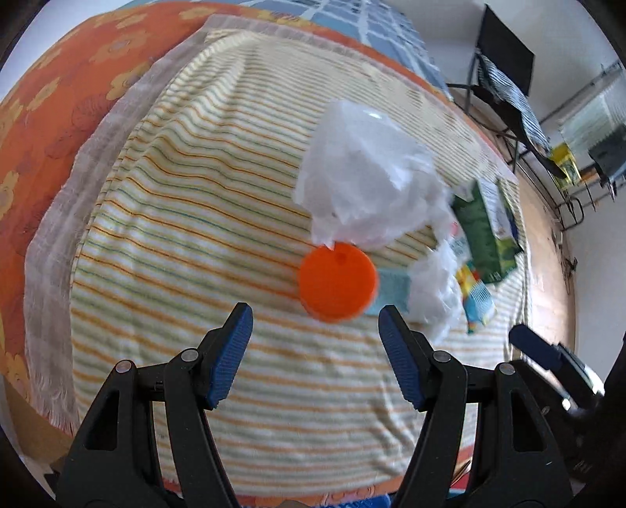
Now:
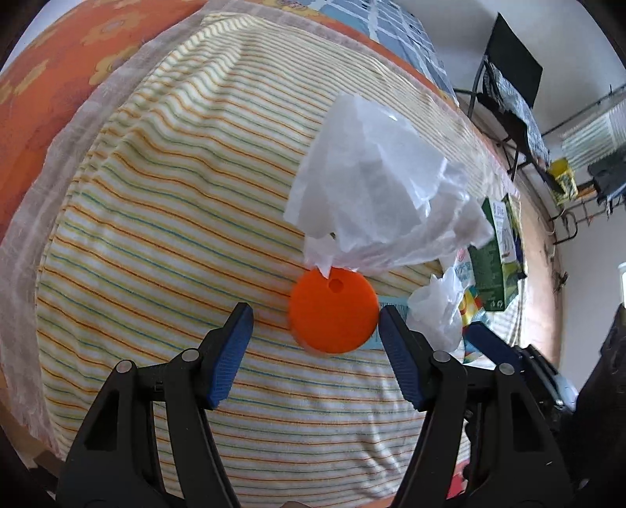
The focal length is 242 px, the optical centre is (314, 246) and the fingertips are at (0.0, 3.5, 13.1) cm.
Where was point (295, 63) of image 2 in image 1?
[293, 73]
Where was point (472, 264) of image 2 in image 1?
[467, 240]
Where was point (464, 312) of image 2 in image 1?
[462, 283]
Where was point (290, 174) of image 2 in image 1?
[295, 168]
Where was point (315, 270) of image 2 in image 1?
[321, 246]
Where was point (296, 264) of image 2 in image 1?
[305, 242]
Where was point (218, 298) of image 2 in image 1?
[242, 272]
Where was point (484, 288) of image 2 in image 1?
[481, 262]
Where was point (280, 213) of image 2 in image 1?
[289, 199]
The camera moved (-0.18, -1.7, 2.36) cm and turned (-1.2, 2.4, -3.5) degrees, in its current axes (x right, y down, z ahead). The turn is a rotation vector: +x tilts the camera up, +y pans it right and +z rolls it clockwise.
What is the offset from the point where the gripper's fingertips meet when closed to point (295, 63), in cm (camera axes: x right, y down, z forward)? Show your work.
In image 1: (293, 73)
Lens distortion: too large to triangulate
Estimated depth: about 17.8 cm
Right of the camera: about -1.8 cm
Down from the camera: about -17.1 cm
Offset = (right, down, depth) - fingertips = (-1.8, -17.1, 17.8) - (0.0, 3.5, 13.1) = (-1.8, -20.6, 4.7) cm
If I closed now, would that point be between the fingertips? no
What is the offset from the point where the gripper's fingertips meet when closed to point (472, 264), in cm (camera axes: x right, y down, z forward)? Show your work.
In image 1: (467, 240)
Lens distortion: too large to triangulate
Estimated depth: about 17.2 cm
Right of the camera: about 13.3 cm
Down from the camera: about 1.5 cm
Offset = (right, down, depth) - fingertips = (13.3, 1.5, 17.2) - (0.0, 3.5, 13.1) = (13.3, -2.0, 4.1) cm
If I closed now, would that point be between the fingertips? no
